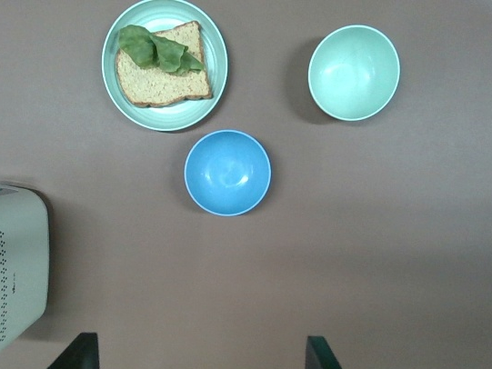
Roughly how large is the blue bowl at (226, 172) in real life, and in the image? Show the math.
Physical size ≈ 13.5 cm
Edge pixels: (227, 130), (227, 215)
Apparent size = 215 − 130 = 85 px
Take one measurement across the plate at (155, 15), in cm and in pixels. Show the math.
Physical size ≈ 19.8 cm
Edge pixels: (102, 65), (227, 65)
Apparent size = 227 − 102 = 125 px
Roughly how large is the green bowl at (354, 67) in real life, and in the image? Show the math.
Physical size ≈ 13.9 cm
Edge pixels: (354, 24), (354, 120)
Apparent size = 120 − 24 = 96 px
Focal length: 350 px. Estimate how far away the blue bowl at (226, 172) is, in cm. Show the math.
Depth = focal length × physical size / apparent size = 350 × 13.5 / 85 = 55.6 cm
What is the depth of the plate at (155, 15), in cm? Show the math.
Depth = focal length × physical size / apparent size = 350 × 19.8 / 125 = 55.4 cm
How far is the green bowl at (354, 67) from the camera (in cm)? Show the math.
Depth = focal length × physical size / apparent size = 350 × 13.9 / 96 = 50.7 cm
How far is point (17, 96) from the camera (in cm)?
58.9
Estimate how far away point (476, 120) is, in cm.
58.0
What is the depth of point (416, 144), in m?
0.59
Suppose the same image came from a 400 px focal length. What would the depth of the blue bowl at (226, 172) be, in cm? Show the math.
Depth = focal length × physical size / apparent size = 400 × 13.5 / 85 = 63.5 cm
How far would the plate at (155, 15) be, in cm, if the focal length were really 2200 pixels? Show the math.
Depth = focal length × physical size / apparent size = 2200 × 19.8 / 125 = 348.5 cm
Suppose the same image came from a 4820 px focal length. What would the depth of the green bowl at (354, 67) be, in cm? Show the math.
Depth = focal length × physical size / apparent size = 4820 × 13.9 / 96 = 697.9 cm
